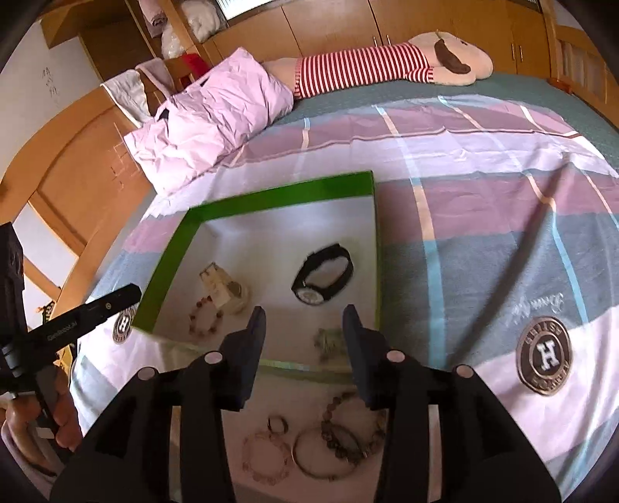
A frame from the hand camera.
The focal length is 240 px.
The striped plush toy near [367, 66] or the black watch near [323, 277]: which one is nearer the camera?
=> The black watch
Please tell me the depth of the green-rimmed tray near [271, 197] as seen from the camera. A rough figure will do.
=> 29 centimetres
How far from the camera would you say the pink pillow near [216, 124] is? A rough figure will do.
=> 55 centimetres
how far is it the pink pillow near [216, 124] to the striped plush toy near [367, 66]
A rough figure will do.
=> 59 centimetres
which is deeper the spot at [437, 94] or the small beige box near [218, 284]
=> The spot at [437, 94]
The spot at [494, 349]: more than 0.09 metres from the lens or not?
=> Yes
